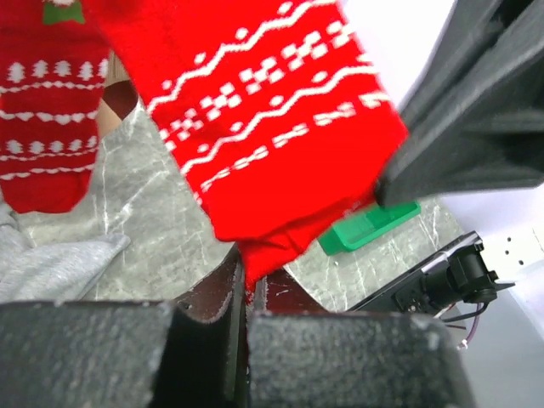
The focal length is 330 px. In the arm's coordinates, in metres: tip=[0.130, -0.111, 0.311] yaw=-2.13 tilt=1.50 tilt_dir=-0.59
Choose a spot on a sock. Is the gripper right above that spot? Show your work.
Sock: pixel (280, 127)
Where the gripper would land: (257, 245)
Error right in the image ≈ -0.021 m (measured in the arm's xy plane; from this camera angle, the point appears right of the landing spot)
Error up in the image ≈ 0.003 m
Image right, in the arm's axes = (cos(yaw), sin(yaw)) = (cos(-2.13), sin(-2.13)) = (-0.531, -0.848)
Image up, in the arm's axes = (-sin(yaw), cos(yaw)) = (0.848, -0.531)
Move = error right × image right + error up × image up = -0.021 × (-0.531, -0.848) + 0.003 × (0.848, -0.531) = (0.014, 0.016) m
Target = tip + move = (0.130, -0.111) + (0.014, 0.016) = (0.144, -0.095) m
Distance to move = √(0.014² + 0.016²) = 0.021 m
Lined up (within 0.02 m)? 0.021 ≥ 0.02, so no
